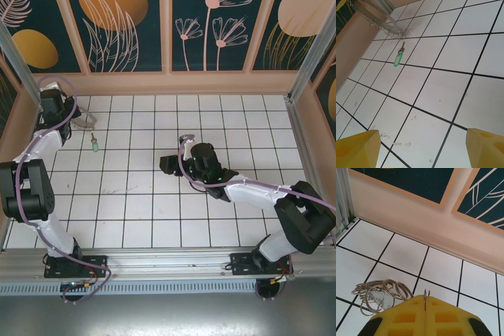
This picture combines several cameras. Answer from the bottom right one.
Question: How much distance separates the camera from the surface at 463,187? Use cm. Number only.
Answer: 26.6

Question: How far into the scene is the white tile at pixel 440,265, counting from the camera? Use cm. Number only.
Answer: 34.8

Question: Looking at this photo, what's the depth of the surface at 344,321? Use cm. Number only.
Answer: 23.4

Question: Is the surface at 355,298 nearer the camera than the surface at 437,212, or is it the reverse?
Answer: surface at 355,298

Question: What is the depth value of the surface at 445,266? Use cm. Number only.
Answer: 35.1

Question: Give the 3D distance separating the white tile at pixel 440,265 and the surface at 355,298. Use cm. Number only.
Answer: 20.2

